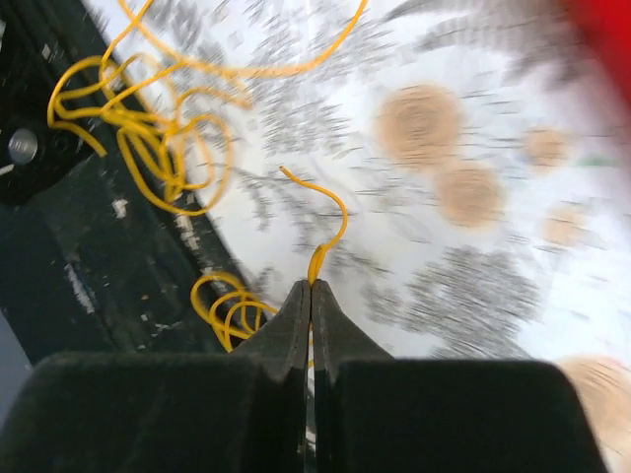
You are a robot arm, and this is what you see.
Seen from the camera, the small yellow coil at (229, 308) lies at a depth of 20.9 cm.
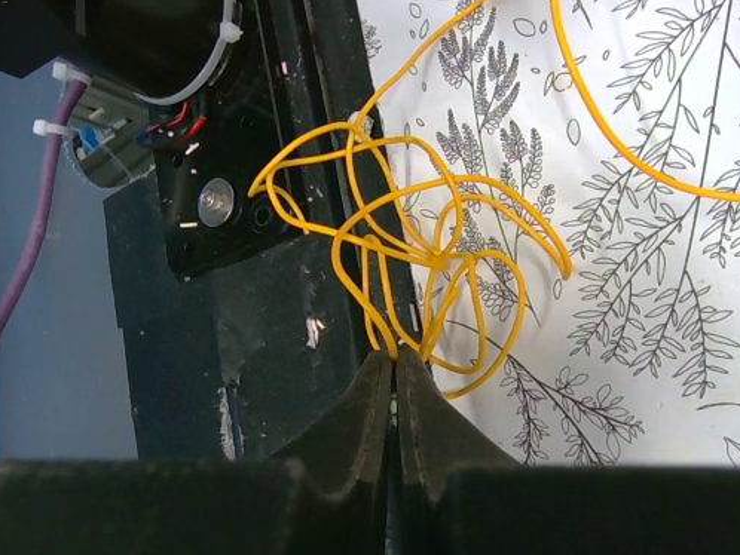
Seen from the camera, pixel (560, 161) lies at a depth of 17.3 cm.
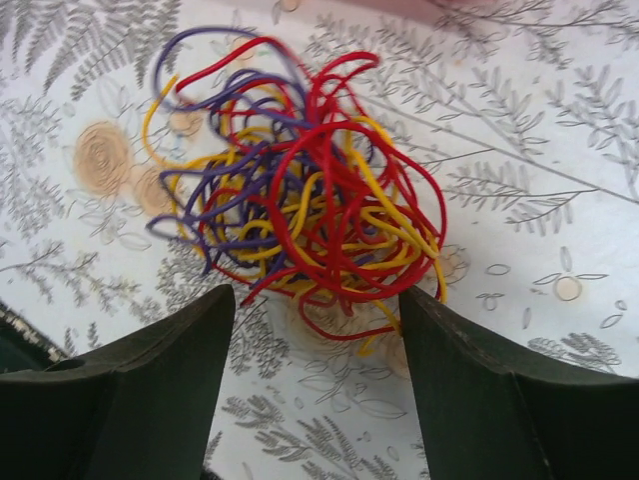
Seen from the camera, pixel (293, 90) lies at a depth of 17.1 cm.
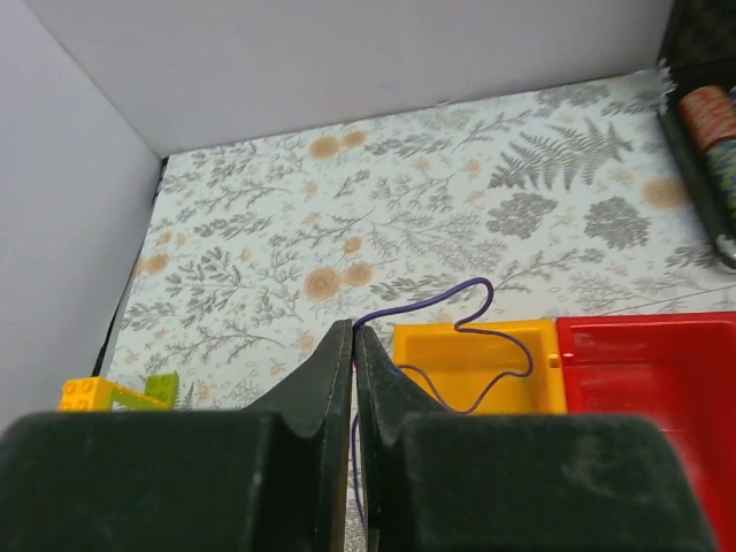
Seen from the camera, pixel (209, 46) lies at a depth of 50.8 cm.
